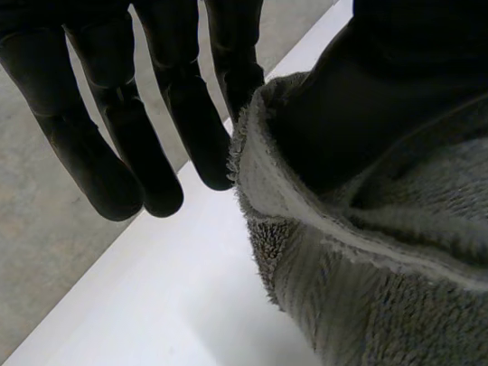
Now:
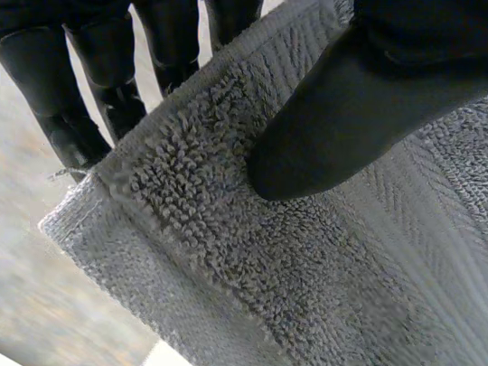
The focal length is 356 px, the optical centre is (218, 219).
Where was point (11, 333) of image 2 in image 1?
out of view
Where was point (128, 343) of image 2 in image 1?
[2, 323]
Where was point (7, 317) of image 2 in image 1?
out of view
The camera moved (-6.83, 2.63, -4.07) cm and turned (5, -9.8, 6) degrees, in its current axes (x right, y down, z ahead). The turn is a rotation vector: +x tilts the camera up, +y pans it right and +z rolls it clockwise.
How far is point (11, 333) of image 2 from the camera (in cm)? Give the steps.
In image 1: out of view, so can't triangulate
Depth by eye ≈ 61.9 cm
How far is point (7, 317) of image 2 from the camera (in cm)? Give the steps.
In image 1: out of view, so can't triangulate
Depth by eye ≈ 61.6 cm
